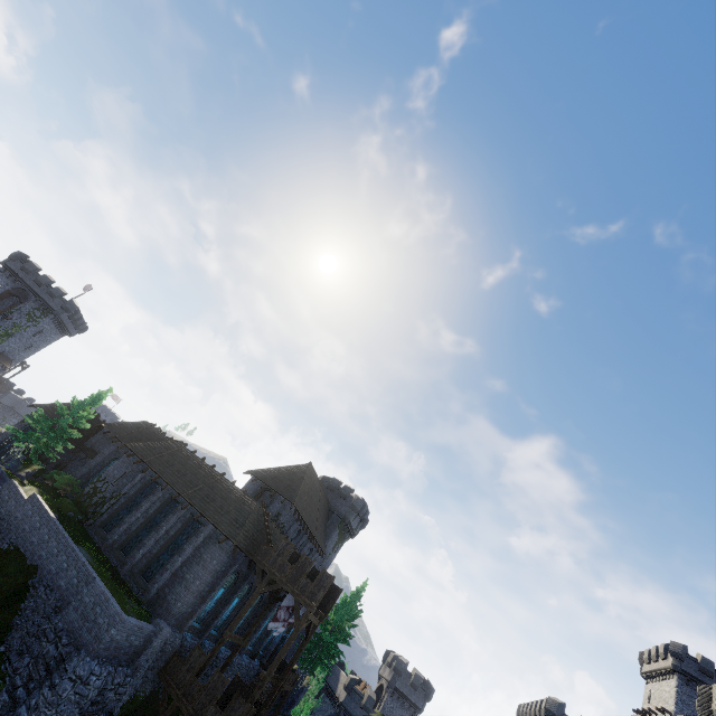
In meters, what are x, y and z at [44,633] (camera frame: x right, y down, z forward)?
(-16.79, 14.76, 19.16)

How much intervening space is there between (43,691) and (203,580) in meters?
8.92

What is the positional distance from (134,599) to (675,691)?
63349 millimetres

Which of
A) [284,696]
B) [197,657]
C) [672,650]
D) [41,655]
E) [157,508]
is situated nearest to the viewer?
[41,655]

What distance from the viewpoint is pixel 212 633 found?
89.9ft

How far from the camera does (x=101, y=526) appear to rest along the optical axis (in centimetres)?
2820

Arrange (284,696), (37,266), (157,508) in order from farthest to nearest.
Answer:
1. (37,266)
2. (284,696)
3. (157,508)

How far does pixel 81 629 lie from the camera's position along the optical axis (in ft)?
63.0

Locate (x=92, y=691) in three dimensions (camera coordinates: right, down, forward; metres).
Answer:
(-13.07, 16.43, 17.61)

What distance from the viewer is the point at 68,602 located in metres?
20.3

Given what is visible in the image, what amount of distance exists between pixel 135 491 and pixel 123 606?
35.6 feet

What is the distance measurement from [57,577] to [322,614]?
17118mm

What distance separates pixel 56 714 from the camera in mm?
16453

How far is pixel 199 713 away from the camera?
69.1 ft

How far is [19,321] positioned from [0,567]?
46.5 meters

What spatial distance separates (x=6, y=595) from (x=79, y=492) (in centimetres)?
1108

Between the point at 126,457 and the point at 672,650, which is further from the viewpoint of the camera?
the point at 672,650

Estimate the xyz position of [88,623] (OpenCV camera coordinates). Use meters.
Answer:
(-14.54, 14.36, 19.34)

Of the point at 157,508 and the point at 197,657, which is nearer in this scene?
the point at 197,657

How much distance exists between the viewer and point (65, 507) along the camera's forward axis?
29.4m

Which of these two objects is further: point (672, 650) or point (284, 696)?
point (672, 650)

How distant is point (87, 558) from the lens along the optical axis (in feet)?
75.4

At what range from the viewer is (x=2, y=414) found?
7706cm
